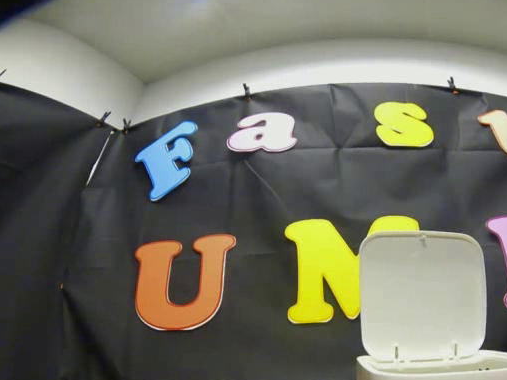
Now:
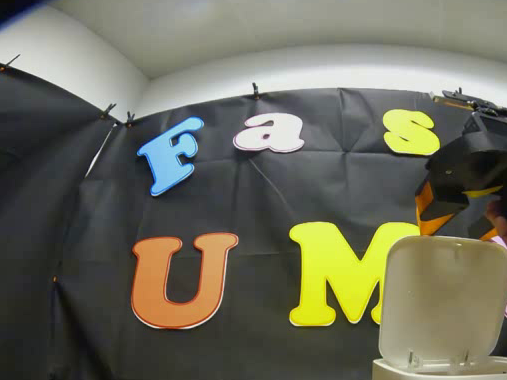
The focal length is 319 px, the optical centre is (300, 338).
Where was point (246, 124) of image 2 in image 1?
[239, 125]
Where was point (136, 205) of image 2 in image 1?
[136, 211]
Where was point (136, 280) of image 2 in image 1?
[139, 284]
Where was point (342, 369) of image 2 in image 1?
[342, 365]
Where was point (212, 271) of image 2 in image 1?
[212, 272]
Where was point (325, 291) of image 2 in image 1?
[322, 288]
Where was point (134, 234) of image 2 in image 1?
[135, 239]
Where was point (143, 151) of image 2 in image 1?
[140, 157]
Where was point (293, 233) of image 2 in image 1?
[288, 232]
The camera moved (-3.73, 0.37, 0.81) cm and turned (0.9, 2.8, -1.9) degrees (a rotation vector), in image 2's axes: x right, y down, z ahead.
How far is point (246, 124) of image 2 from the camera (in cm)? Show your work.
Same point in image 1: (239, 125)
Lens distortion: too large to triangulate
Estimated depth: about 81.1 cm
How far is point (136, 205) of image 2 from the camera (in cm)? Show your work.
Same point in image 1: (136, 211)
Lens distortion: too large to triangulate
Estimated depth: about 76.5 cm
